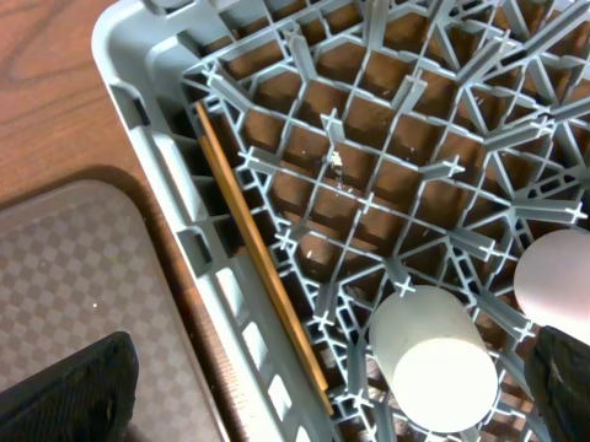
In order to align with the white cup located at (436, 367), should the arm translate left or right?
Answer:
Right
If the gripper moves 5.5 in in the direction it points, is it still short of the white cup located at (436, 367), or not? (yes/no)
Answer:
No
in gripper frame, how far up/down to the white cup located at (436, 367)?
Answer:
Down by 3.7 in
